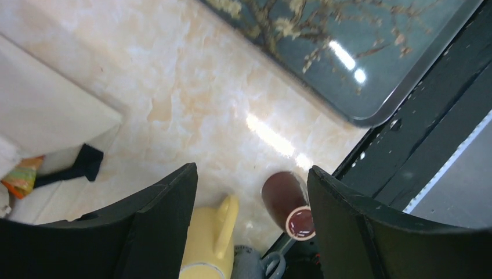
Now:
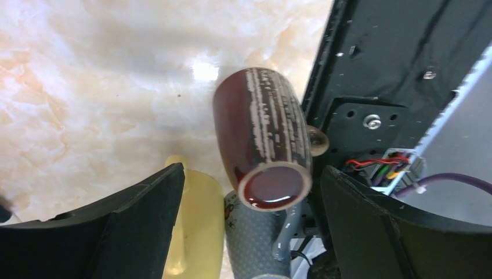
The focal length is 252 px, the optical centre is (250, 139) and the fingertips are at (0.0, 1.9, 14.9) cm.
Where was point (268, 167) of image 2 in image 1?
[301, 209]
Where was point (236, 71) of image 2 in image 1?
[287, 170]
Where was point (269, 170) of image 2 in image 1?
[300, 211]
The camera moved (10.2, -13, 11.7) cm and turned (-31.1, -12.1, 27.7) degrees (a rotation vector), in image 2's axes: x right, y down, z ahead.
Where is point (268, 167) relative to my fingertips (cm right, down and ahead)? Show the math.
In image 1: (301, 209)
Lens distortion: small
Corrected for the turn = (301, 209) rotated by (31.1, 12.1, -27.7) degrees = (356, 24)
Parallax in y = 24 - 167 = -143 px
Pixels from centre = 24 - 139 = -115 px
Depth = (focal length · move down - pixels from centre · move ahead) / parallax = (252 · (-13) - (-115) · 11.7) / (-143) = (-3276 - (-1345.5)) / (-143) = -1930.5 / (-143) = 13.5 cm
Right of the camera = (x - centre x) · depth / focal length = (268 - 250) · 13.5 / 252 = 1.0 cm
Down from the camera = (y - centre y) · depth / focal length = (167 - 139) · 13.5 / 252 = 1.5 cm
From the fingertips = (right, down, depth) - fingertips = (1.0, 1.5, 13.5) - (0.0, 1.9, 14.9) = (1.0, -0.4, -1.4) cm
Between the fingers? maybe
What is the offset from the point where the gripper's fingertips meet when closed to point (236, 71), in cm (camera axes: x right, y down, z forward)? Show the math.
In image 1: (287, 170)
Lens distortion: small
Corrected for the turn = (287, 170) rotated by (31.1, 12.1, -27.7) degrees = (326, -11)
Parallax in x = 326 - 236 = 90 px
Pixels from centre = 326 - 250 = 76 px
Depth = (focal length · move right - pixels from centre · move ahead) / parallax = (252 · 10.2 - 76 · 11.7) / 90 = (2570.4 - 889.2) / 90 = 1681.2 / 90 = 18.7 cm
Right of the camera = (x - centre x) · depth / focal length = (236 - 250) · 18.7 / 252 = -1.0 cm
Down from the camera = (y - centre y) · depth / focal length = (71 - 139) · 18.7 / 252 = -5.0 cm
From the fingertips = (right, down, depth) - fingertips = (-1.0, -5.0, 18.7) - (0.0, 1.9, 14.9) = (-1.0, -6.9, 3.8) cm
Between the fingers? no
